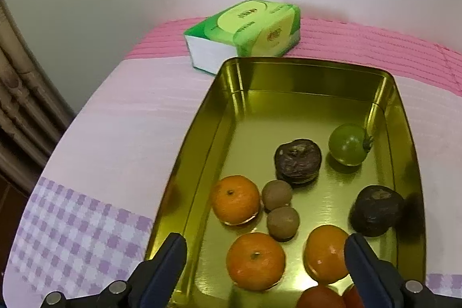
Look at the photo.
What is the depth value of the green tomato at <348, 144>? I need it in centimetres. Around 19.6 cm
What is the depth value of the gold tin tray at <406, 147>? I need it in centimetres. Around 17.6 cm
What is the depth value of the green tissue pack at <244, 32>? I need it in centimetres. Around 24.6 cm
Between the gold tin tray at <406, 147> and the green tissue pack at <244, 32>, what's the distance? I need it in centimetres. Around 20.5 cm
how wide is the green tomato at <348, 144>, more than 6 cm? No
